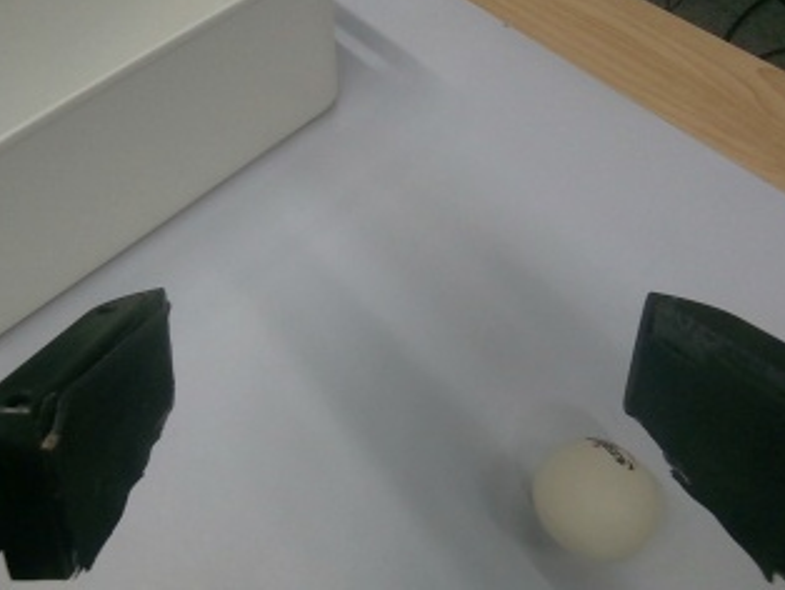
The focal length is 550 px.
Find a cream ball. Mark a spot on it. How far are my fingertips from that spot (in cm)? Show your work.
Where the fingertips would meet: at (387, 321), depth ≈ 11.2 cm
Cream ball: at (596, 498), depth ≈ 17.5 cm
Ahead = object depth − fingertip depth = 17.5 − 11.2 = 6.3 cm
Right of the fingertips ≈ 7.3 cm
Down from the fingertips ≈ 6.1 cm
Distance = √(ahead² + right² + down²) = √(6.3² + 7.3² + 6.1²) = 11.4 cm
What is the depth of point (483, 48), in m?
0.323
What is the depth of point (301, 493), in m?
0.220
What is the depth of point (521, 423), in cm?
22.4
